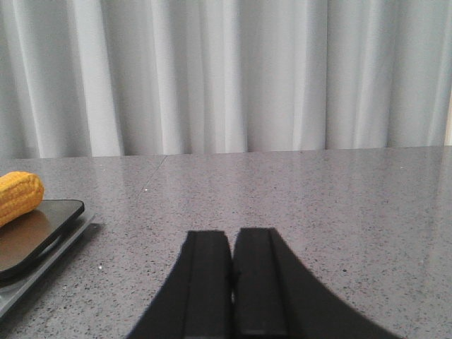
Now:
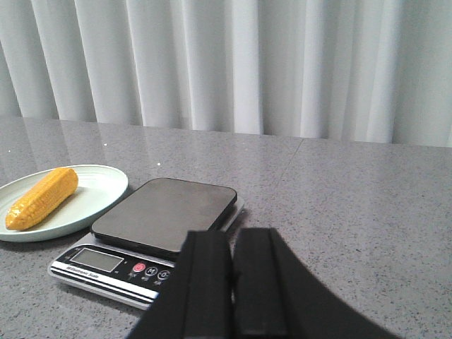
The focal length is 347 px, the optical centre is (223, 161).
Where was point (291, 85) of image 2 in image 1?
[148, 104]
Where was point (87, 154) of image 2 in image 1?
out of view
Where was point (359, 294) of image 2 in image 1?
hidden
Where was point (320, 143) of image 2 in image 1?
[182, 157]
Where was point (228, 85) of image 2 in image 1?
[81, 107]
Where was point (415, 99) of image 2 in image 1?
[261, 111]
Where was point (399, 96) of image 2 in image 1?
[247, 109]
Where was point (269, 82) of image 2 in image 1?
[125, 102]
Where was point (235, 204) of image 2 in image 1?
[84, 217]
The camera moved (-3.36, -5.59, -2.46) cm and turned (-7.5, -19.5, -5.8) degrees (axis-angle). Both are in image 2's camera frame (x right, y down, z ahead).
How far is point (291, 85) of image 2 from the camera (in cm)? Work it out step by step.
Match in image 1: (148, 104)
Lens distortion: small
Corrected for the turn = (148, 104) rotated by (7.5, 19.5, 5.8) degrees = (276, 55)
Shift in y = 55 - 85 = -30 px
Pixels from centre = 55 - 161 = -106 px
Depth = (focal length × move down - pixels from centre × move ahead) / shift = (347 × (-5.59) - (-106) × (-2.46)) / (-30) = (-1939.73 - 260.76) / (-30) = -2200.49 / (-30) = 73.3 cm
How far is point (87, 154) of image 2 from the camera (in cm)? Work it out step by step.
Match in image 1: out of view, so can't triangulate
Depth by eye ≈ 69.7 cm
